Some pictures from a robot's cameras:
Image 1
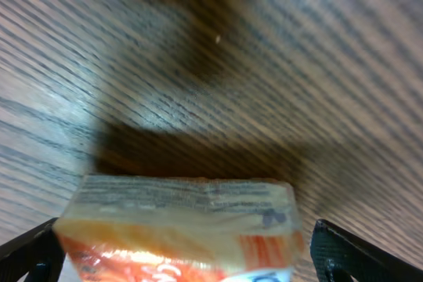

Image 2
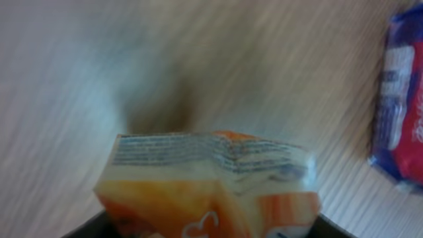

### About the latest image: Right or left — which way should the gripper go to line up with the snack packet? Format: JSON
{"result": "right"}

